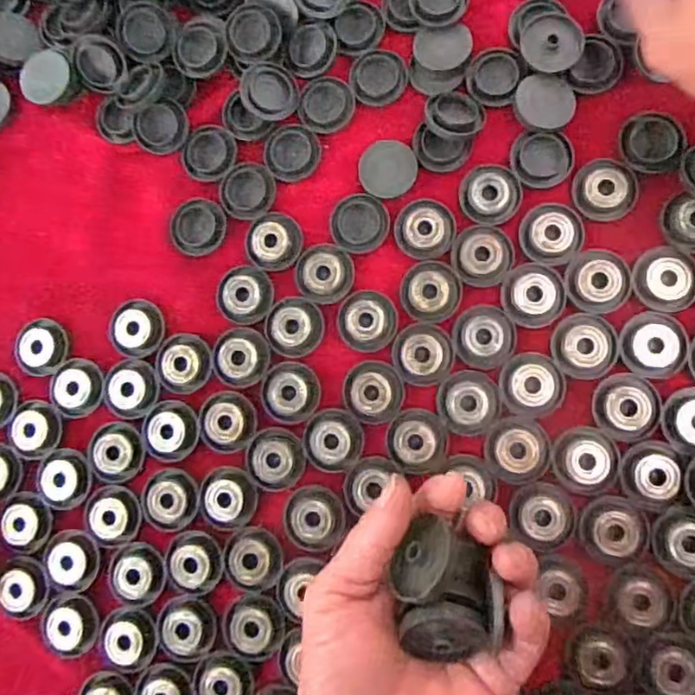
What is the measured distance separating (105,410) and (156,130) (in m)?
0.17

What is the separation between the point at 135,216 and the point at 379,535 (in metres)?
0.24

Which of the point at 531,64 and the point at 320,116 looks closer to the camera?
the point at 531,64

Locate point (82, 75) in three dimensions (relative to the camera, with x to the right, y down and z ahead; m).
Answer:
(-0.157, -0.163, 0.359)

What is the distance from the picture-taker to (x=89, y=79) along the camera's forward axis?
358 mm

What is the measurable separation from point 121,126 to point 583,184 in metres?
0.27

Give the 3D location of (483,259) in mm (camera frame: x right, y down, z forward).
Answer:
(73, -48, 319)

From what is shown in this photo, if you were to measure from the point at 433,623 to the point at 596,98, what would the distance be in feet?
0.87

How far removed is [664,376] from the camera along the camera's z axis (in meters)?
0.30

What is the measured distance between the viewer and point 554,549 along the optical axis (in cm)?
31.5

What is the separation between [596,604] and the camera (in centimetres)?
31.0

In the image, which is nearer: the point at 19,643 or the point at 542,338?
the point at 542,338

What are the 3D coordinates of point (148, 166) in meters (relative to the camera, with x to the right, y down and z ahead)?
(-0.118, -0.110, 0.364)

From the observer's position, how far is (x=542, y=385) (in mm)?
314

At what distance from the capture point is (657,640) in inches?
11.97

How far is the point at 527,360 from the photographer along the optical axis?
1.034 feet

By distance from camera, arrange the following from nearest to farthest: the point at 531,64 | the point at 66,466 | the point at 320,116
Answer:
the point at 531,64
the point at 320,116
the point at 66,466

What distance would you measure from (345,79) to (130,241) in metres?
0.16

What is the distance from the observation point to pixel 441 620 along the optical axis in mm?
245

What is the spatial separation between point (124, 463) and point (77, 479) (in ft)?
0.10

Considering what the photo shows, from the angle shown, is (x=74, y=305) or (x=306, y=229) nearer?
(x=306, y=229)

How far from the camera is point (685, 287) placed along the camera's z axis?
0.30 metres

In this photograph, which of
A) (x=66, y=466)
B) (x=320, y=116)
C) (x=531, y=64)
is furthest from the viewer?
(x=66, y=466)
